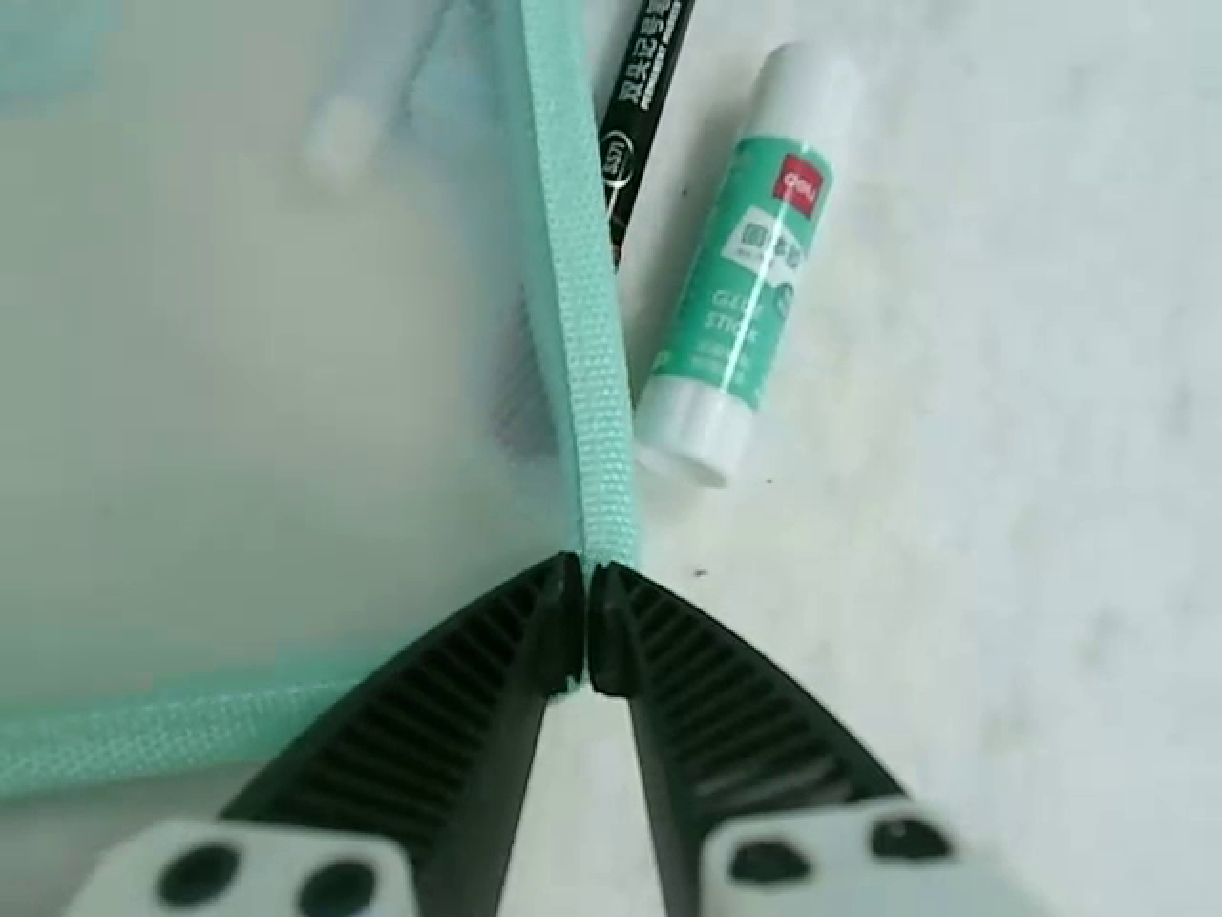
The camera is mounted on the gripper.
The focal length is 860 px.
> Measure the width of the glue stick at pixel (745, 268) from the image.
About 1.9 centimetres.
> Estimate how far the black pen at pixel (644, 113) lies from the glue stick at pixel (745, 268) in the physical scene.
About 4.0 centimetres.
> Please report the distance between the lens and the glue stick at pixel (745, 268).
About 15.2 centimetres.
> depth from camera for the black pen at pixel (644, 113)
About 16.6 centimetres.
